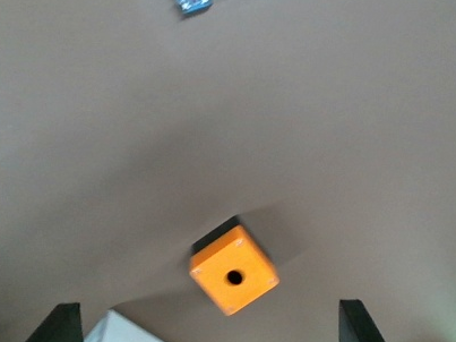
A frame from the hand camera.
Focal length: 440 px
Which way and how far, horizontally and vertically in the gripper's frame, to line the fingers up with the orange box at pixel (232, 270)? 6 mm right, 121 mm down.
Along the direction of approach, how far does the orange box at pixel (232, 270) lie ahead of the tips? 340 mm.
